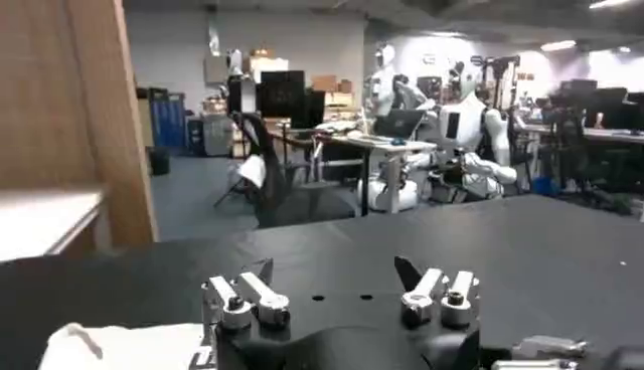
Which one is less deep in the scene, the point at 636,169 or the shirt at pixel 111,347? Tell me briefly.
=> Pretty sure it's the shirt at pixel 111,347.
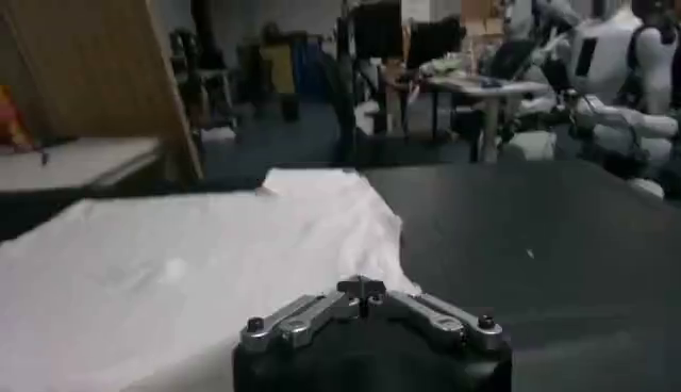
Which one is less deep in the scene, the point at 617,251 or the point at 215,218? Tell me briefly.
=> Pretty sure it's the point at 617,251.
